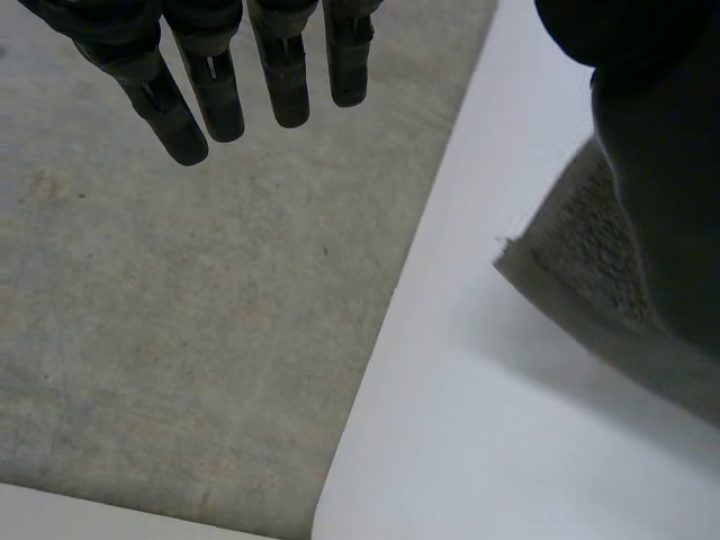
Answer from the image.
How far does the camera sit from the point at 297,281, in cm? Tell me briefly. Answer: Roughly 53.8 cm.
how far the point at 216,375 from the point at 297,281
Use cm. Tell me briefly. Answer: Around 14.7 cm, point to point.
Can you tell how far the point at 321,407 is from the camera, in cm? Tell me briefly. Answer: Depth: 55.7 cm.
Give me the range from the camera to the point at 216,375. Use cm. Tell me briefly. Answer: Estimated at 52.5 cm.
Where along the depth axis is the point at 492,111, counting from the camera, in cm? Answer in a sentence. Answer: The point at 492,111 sits about 47.4 cm away.
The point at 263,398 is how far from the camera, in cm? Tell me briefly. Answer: 54.0 cm, roughly.
